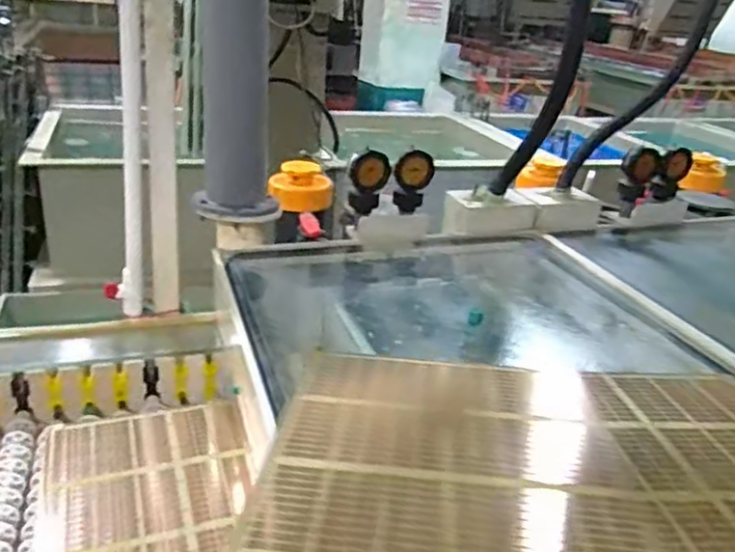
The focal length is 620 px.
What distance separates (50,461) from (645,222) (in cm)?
121.0

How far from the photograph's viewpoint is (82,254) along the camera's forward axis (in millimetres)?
2230

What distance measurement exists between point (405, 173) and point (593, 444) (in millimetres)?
645

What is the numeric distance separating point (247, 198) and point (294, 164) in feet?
0.812

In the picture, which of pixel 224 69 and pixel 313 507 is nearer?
pixel 313 507

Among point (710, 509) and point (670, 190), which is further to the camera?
point (670, 190)

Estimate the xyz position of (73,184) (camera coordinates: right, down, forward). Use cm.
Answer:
(-101.2, -31.4, 214.8)

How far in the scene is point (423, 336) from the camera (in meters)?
0.913

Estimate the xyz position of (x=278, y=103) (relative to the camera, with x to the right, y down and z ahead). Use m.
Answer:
(-0.302, -0.583, 2.111)

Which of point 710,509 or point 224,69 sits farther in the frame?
point 224,69

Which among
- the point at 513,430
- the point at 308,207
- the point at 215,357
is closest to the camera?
the point at 513,430

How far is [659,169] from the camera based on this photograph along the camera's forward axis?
4.368 ft

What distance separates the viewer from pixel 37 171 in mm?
2172

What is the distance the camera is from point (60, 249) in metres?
2.222

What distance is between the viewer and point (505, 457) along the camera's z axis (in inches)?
23.23

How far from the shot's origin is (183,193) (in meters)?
1.123

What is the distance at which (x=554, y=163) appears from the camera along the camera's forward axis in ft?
5.067

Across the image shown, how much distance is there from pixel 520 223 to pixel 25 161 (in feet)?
5.560

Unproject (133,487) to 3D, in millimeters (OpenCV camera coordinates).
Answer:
(-296, 268, 790)

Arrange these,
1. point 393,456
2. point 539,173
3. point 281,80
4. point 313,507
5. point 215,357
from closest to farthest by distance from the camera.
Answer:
1. point 313,507
2. point 393,456
3. point 215,357
4. point 539,173
5. point 281,80

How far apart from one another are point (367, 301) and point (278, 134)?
1.318 meters

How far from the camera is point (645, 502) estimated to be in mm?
527

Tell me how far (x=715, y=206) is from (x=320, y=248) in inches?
40.25
